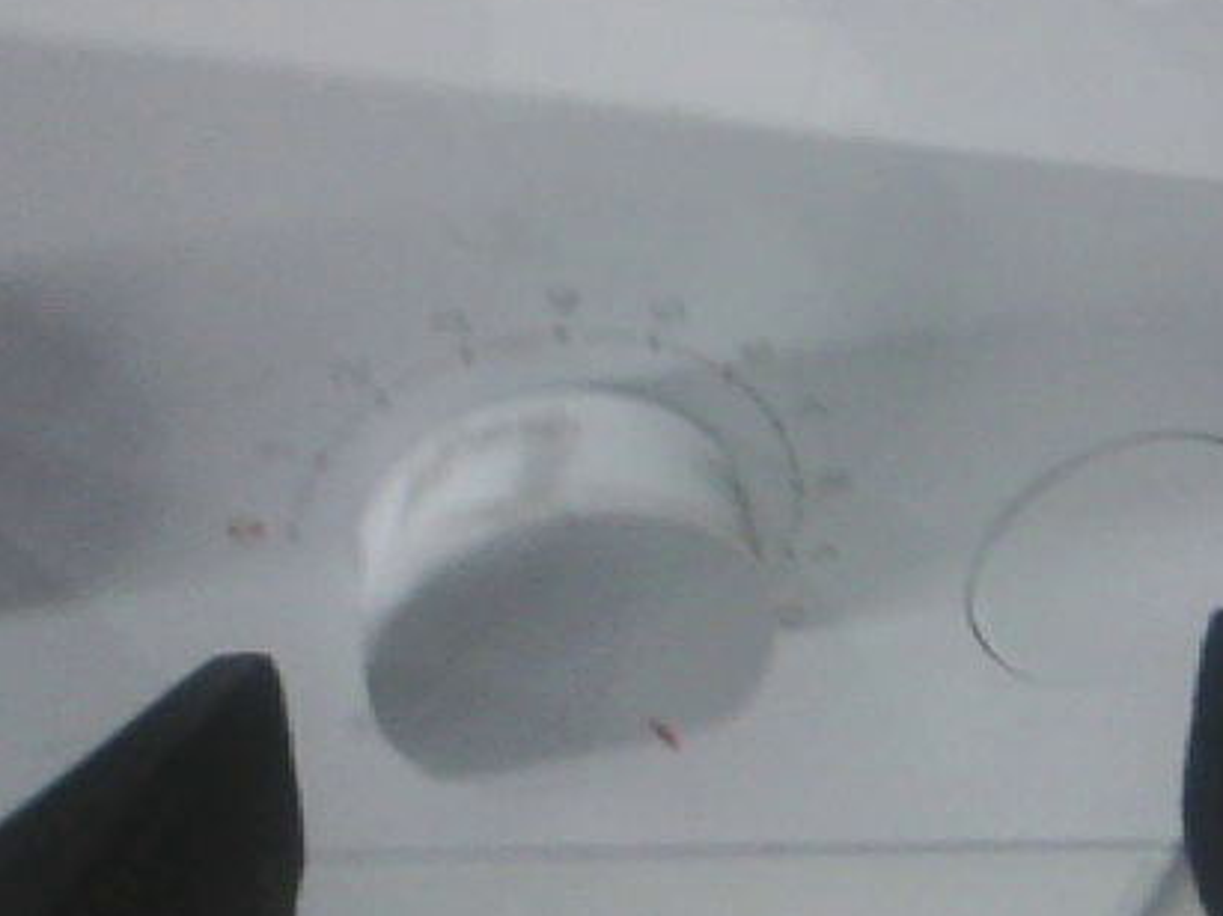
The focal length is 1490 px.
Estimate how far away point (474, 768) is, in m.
0.133
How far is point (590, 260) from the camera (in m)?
0.122
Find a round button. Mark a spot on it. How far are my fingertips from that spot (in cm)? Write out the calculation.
Where the fingertips would meet: pixel (713, 742), depth: about 12.0 cm
Round button: pixel (566, 602), depth: about 12.3 cm
Ahead = object depth - fingertip depth = 12.3 - 12.0 = 0.3 cm
Right of the fingertips: about -1.2 cm
Down from the fingertips: about -1.1 cm
Straight-line distance = sqrt(ahead^2 + right^2 + down^2) = sqrt(0.3^2 + (-1.2)^2 + (-1.1)^2) = 1.7 cm
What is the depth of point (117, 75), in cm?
10.8
